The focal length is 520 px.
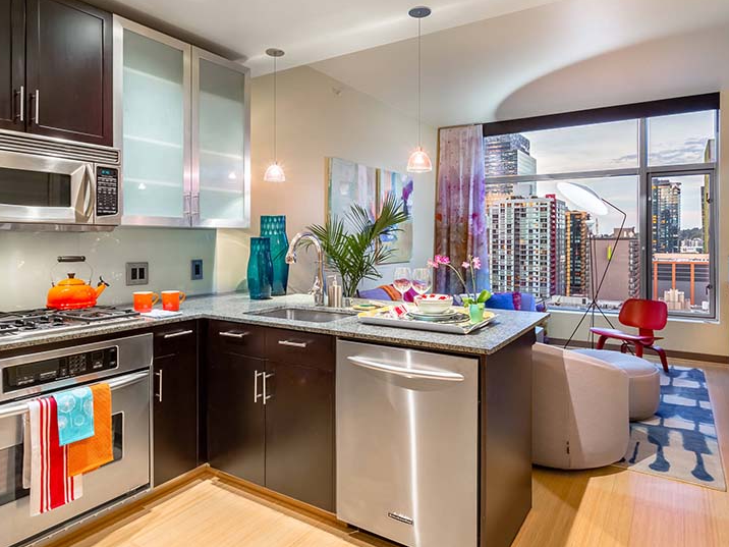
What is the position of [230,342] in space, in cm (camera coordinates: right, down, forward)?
(-66, 34, 257)

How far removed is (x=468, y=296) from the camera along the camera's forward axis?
96.9 inches

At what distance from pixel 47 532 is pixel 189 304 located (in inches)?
52.3

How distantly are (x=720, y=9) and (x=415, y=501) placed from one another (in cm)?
397

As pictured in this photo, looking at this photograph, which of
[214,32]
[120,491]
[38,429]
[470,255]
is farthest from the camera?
[470,255]

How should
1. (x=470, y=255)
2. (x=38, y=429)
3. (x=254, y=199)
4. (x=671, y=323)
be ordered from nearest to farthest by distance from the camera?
1. (x=38, y=429)
2. (x=254, y=199)
3. (x=671, y=323)
4. (x=470, y=255)

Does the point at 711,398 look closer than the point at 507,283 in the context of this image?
Yes

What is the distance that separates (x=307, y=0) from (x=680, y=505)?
3.09m

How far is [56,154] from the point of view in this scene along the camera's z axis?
93.8 inches

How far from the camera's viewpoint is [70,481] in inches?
81.4

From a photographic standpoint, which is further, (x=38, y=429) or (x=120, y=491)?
(x=120, y=491)

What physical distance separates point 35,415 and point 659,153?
6104 mm

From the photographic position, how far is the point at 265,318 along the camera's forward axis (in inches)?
97.3

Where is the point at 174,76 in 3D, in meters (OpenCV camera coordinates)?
(-1.07, -1.11, 2.99)

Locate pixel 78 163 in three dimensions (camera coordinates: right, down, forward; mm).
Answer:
(-1340, -514, 2468)

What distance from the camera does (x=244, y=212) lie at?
343 centimetres

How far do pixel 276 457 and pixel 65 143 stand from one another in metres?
1.75

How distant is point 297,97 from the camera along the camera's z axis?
430 cm

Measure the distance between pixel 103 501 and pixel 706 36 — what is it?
17.2ft

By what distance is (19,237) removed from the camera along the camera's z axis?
8.33 ft

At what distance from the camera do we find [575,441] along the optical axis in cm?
276

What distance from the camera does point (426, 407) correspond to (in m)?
1.94
